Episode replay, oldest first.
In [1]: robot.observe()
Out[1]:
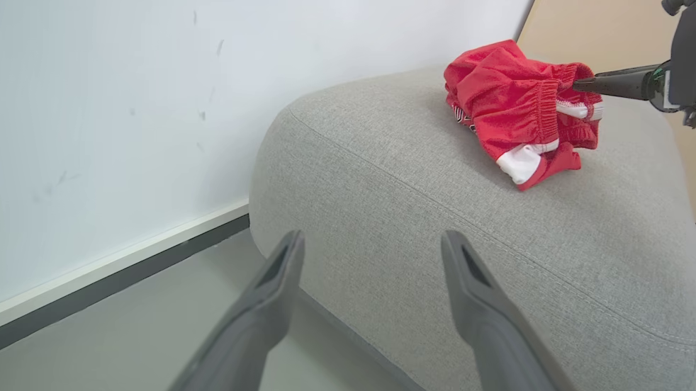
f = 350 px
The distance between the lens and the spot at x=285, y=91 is 60.8 cm.
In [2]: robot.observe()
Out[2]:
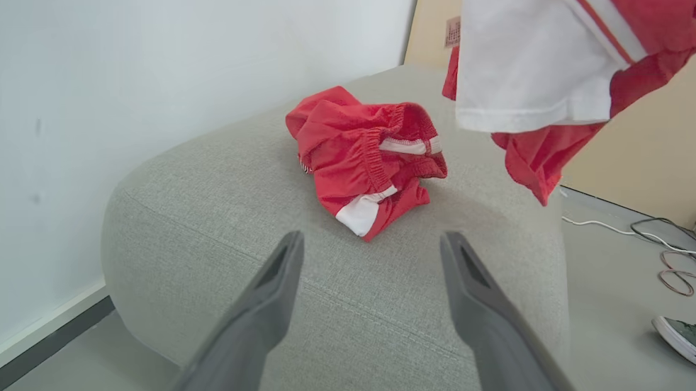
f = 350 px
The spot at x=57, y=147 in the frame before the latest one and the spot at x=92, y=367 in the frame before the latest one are 27.9 cm apart.
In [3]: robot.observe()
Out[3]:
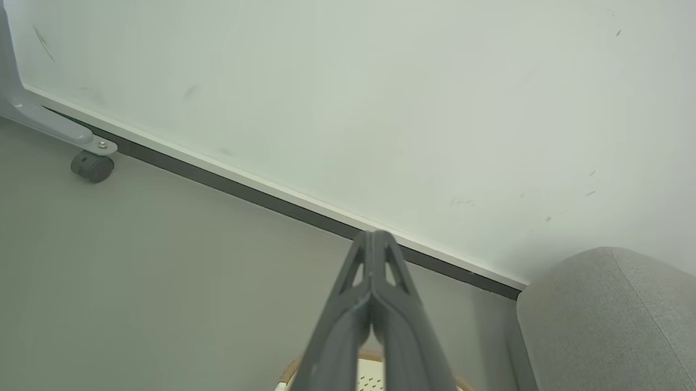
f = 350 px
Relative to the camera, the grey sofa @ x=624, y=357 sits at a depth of 43.7 cm.
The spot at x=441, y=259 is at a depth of 79.1 cm.
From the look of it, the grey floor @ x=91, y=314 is 49.1 cm from the camera.
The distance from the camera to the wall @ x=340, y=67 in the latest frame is 59.9 cm.
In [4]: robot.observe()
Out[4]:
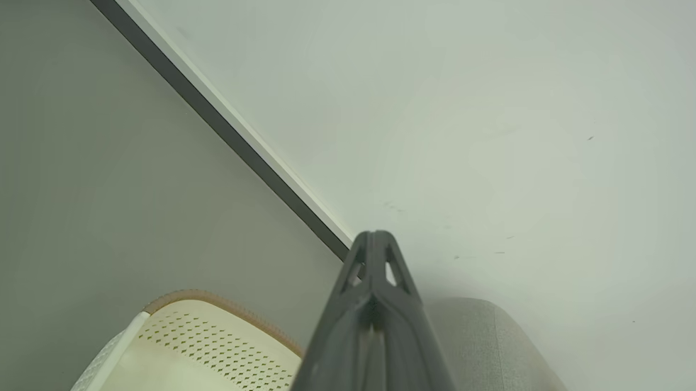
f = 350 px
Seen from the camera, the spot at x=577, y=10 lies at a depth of 47.8 cm.
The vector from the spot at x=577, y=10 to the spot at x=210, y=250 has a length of 67.5 cm.
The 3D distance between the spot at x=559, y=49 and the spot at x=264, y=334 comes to 59.2 cm.
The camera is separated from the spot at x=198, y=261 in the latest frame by 56.6 cm.
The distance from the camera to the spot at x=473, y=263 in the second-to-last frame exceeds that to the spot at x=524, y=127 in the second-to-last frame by 18.3 cm.
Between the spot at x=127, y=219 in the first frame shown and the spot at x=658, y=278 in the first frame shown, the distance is 63.4 cm.
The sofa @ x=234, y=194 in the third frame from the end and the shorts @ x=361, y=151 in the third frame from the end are 14.8 cm apart.
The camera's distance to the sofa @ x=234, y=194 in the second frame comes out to 38.0 cm.
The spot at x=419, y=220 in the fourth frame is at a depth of 73.0 cm.
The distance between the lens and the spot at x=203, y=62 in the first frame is 47.3 cm.
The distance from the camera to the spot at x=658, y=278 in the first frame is 27.9 cm.
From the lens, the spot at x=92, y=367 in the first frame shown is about 43.0 cm away.
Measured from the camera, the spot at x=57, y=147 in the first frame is 38.8 cm away.
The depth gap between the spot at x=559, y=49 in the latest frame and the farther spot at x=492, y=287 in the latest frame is 28.3 cm.
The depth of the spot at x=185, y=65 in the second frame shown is 58.4 cm.
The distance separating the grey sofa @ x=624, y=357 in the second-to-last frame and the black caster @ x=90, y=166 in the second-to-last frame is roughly 93.0 cm.
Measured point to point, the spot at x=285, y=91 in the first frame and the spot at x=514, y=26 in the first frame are 112.3 cm apart.
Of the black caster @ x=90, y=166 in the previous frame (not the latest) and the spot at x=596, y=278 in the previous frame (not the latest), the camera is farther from the black caster @ x=90, y=166 in the previous frame (not the latest).
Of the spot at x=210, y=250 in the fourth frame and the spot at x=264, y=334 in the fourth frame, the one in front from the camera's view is the spot at x=264, y=334 in the fourth frame.
